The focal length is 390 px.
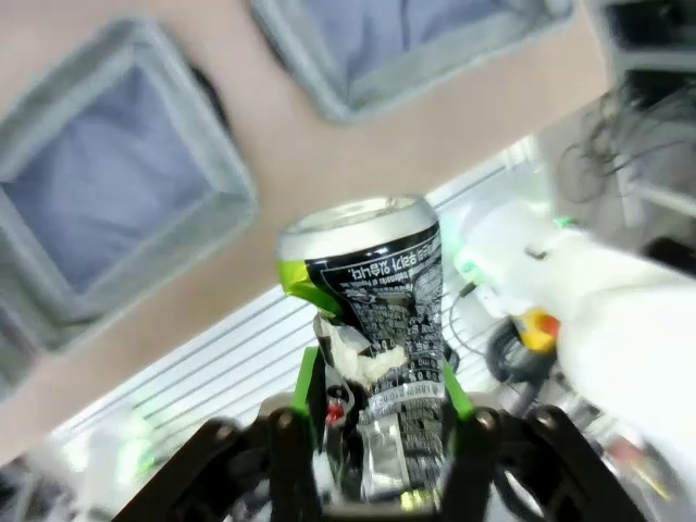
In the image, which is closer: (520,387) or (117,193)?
(117,193)

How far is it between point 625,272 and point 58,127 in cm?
61.7

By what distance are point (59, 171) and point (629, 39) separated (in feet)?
5.806

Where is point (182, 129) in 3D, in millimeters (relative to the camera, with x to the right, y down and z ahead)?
(-164, -134, 342)

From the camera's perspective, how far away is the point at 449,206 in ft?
1.994

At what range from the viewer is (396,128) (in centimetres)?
39.7

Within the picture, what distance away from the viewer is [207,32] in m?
0.317

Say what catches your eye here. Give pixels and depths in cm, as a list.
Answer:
- crushed dark can (375,310): 10.8 cm

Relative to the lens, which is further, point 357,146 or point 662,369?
point 357,146

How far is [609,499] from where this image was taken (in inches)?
2.58

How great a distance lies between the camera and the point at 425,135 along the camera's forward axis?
0.407 m

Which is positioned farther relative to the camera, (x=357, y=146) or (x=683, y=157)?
(x=683, y=157)

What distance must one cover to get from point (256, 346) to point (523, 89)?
53.5 cm

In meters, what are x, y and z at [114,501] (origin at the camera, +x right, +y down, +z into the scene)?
(-0.393, 0.387, 0.487)

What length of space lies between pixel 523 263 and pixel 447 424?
43.0cm

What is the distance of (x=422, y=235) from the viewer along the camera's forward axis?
10.7 centimetres

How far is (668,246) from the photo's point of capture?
1.683m

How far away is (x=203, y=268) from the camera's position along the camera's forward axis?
15.86 inches
